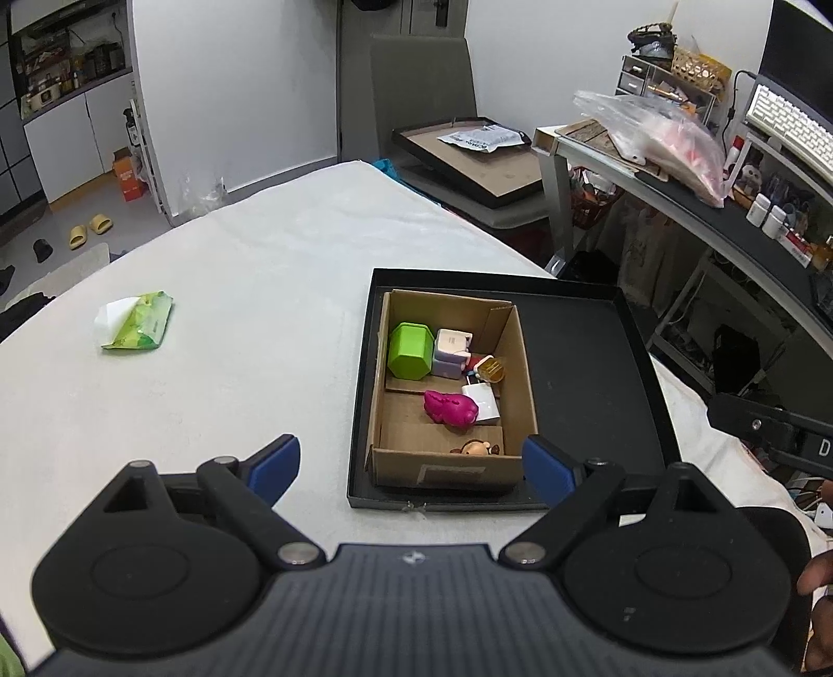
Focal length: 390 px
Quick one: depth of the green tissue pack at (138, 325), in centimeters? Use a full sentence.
In camera coordinates, the green tissue pack at (138, 325) has a depth of 46.5 centimeters.
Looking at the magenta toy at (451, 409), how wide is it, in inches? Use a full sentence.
Edge to edge, the magenta toy at (451, 409) spans 1.5 inches.
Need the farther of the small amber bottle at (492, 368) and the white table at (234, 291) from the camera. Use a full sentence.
Of the two, the small amber bottle at (492, 368) and the white table at (234, 291), the farther is the white table.
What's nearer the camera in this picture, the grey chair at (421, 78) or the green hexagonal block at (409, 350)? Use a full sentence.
Between the grey chair at (421, 78) and the green hexagonal block at (409, 350), the one more in the foreground is the green hexagonal block.
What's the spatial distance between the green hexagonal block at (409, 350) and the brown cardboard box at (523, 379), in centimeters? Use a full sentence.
A string stretched from the green hexagonal block at (409, 350) to the brown cardboard box at (523, 379) would measure 13.3 centimeters.
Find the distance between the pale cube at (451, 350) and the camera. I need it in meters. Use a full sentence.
The pale cube at (451, 350) is at a depth of 0.450 meters.
